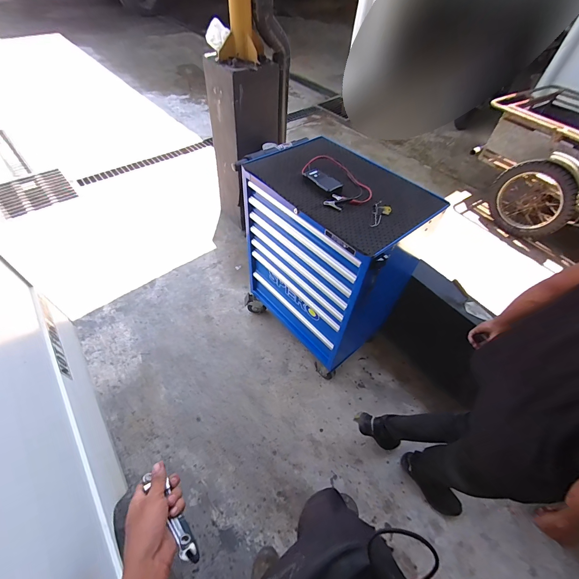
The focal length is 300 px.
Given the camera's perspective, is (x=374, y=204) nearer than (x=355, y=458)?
Yes

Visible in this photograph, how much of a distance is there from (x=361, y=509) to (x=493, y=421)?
90.7 centimetres

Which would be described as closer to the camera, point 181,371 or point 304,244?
point 304,244

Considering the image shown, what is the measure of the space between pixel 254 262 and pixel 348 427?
1.017 meters

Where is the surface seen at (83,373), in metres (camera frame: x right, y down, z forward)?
(-0.721, 0.294, 1.042)

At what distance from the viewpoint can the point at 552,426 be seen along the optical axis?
629mm

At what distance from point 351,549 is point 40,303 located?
3.860ft

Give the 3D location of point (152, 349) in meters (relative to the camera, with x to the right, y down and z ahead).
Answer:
(-0.819, 0.356, 1.779)

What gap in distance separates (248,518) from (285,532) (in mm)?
172

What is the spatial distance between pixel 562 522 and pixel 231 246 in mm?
2256

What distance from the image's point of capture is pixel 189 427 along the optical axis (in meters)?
1.508

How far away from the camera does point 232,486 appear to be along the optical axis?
1369 millimetres

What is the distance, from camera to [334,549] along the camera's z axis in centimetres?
48.0

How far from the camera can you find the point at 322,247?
1.125 meters

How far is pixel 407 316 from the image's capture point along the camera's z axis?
1700 millimetres

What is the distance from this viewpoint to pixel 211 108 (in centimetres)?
204.6

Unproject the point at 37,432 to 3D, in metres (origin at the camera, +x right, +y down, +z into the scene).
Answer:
(-0.505, 0.286, 0.598)

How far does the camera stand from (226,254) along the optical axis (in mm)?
2324

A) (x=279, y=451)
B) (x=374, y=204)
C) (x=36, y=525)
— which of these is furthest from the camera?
(x=279, y=451)

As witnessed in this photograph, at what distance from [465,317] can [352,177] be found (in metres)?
0.875

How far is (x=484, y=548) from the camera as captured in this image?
4.332ft

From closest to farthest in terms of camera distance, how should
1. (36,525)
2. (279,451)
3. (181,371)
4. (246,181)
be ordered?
(36,525) < (246,181) < (279,451) < (181,371)

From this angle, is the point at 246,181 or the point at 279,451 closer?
the point at 246,181
